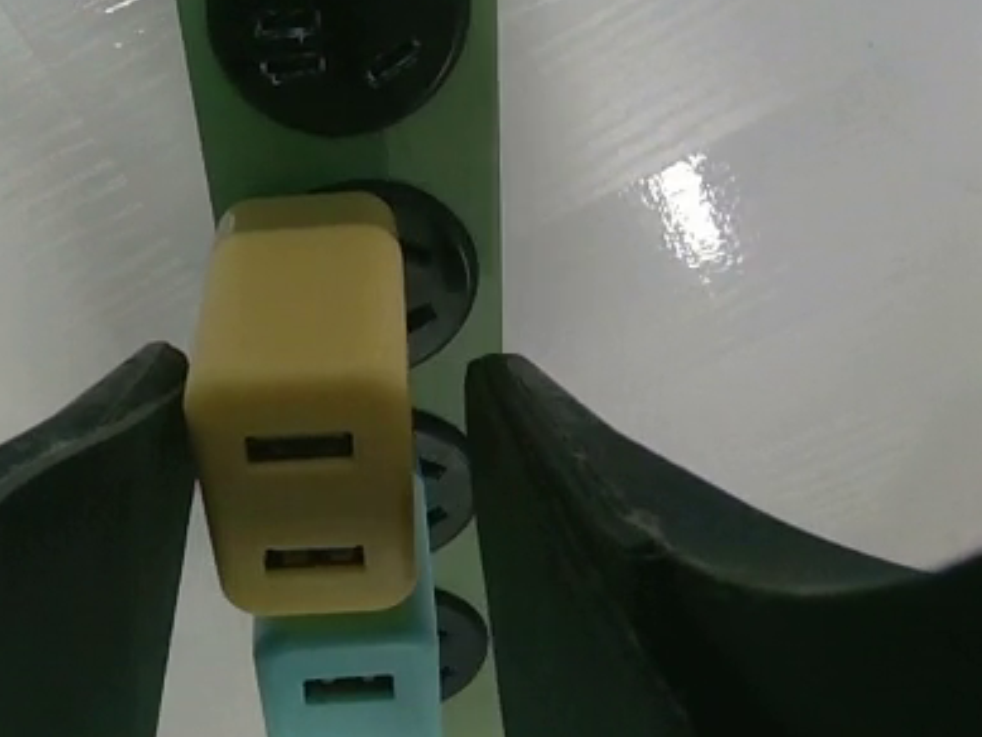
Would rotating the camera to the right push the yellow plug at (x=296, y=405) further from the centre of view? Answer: Yes
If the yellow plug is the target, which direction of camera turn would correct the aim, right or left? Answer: Left
